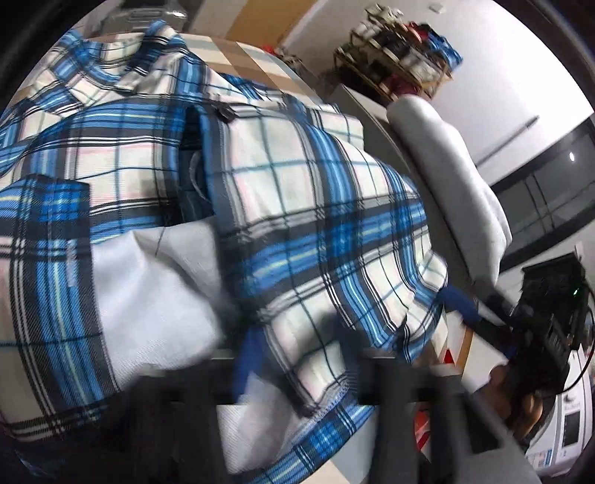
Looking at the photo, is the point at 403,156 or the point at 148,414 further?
the point at 403,156

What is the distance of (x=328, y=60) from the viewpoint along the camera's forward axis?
1.225 meters

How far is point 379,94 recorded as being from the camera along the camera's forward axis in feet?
3.046

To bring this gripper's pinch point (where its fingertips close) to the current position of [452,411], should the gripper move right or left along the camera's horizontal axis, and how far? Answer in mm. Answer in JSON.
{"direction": "right", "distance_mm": 43}

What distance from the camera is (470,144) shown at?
34.91 inches

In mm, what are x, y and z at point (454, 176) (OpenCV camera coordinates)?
(180, -89, 207)

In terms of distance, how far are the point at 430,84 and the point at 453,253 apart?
1092mm

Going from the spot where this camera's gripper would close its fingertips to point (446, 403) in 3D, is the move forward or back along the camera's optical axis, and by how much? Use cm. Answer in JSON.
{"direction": "back", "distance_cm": 8.6}

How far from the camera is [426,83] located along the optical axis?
74.9 centimetres

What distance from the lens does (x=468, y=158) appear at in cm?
21.0

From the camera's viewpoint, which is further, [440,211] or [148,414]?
[440,211]

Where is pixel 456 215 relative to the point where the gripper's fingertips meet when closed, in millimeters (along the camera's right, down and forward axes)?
(182, -78, 84)

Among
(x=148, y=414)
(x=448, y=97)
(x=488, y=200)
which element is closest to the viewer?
(x=148, y=414)

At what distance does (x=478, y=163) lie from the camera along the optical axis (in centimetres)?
90.2

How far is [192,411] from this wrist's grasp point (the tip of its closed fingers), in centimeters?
9.2

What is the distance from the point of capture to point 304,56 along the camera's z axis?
1335 mm

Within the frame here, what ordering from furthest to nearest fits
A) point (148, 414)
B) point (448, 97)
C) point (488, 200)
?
point (448, 97), point (488, 200), point (148, 414)

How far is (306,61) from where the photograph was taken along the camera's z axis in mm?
1340

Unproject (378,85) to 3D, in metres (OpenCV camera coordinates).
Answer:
(0.410, -0.865, 0.889)

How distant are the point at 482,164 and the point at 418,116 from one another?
1.143m

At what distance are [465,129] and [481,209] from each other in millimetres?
1170

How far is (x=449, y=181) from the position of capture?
0.695ft

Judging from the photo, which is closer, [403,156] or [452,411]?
[452,411]

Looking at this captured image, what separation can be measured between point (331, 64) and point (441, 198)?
162.9 centimetres

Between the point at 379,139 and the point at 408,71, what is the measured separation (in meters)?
1.002

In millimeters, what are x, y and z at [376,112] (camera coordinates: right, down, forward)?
(113, -202, 269)

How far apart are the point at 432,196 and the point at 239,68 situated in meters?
0.310
